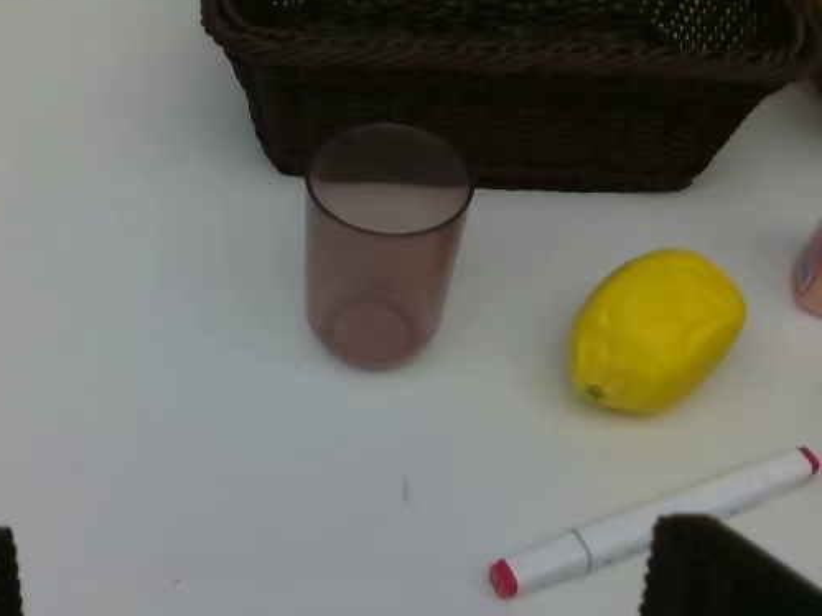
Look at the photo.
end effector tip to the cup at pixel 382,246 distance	266 mm
